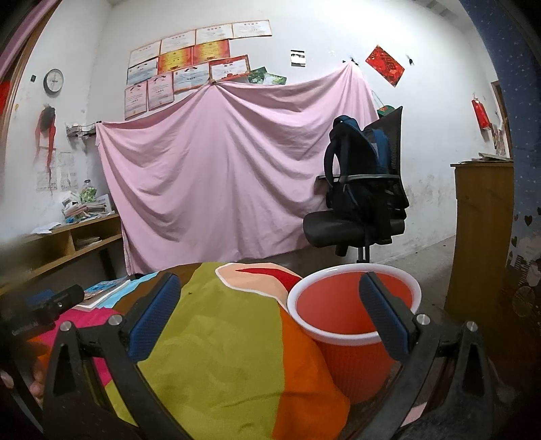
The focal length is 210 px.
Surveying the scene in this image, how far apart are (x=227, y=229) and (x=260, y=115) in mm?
719

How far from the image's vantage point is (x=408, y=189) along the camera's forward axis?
4.314 feet

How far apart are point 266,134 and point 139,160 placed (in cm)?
81.1

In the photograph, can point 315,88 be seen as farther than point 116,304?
Yes

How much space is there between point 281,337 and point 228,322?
0.082 metres

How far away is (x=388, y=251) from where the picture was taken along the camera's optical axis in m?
1.364

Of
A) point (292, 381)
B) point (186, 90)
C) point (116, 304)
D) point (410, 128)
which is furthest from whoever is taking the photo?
point (410, 128)

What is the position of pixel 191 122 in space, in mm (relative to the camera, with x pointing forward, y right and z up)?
(1133, -467, 575)

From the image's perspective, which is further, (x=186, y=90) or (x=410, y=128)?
(x=410, y=128)

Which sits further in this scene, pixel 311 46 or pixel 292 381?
pixel 311 46

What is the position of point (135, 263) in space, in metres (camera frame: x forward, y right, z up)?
(1.125, -0.852, -0.307)

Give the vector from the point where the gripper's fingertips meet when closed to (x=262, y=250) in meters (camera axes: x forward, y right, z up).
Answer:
(1.118, -0.027, -0.175)

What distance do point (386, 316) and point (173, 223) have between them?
1.261 meters

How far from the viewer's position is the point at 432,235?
1.392 m

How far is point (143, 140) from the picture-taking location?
1081 millimetres

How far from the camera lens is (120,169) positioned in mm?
1056

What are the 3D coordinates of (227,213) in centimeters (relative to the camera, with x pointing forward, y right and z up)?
(122.5, -23.5, 1.1)

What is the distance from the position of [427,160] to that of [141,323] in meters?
1.925

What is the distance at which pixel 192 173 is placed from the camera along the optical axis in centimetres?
116.2

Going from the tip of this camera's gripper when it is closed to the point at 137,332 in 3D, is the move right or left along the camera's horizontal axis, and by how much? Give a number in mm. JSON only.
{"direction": "left", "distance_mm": 50}

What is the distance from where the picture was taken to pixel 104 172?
1.011 m

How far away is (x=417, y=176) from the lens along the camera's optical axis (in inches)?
51.51

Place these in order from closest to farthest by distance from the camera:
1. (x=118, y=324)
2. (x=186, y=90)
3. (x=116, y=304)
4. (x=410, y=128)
(x=118, y=324) → (x=116, y=304) → (x=186, y=90) → (x=410, y=128)

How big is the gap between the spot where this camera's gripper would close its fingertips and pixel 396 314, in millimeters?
82

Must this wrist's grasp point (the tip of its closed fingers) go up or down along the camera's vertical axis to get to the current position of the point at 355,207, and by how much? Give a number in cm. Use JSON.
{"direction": "up", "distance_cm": 6.6}

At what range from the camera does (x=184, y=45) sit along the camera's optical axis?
1.056 m

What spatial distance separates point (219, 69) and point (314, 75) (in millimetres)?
647
